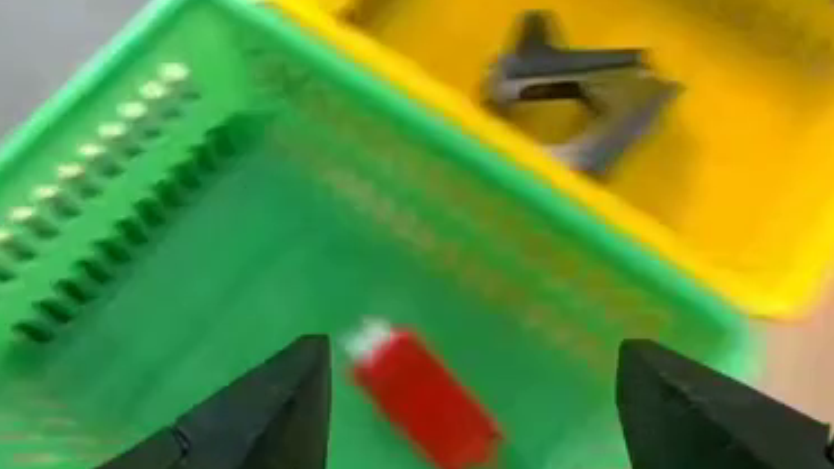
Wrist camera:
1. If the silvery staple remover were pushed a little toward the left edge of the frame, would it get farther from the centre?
no
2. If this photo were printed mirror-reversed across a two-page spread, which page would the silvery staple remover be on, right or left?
left
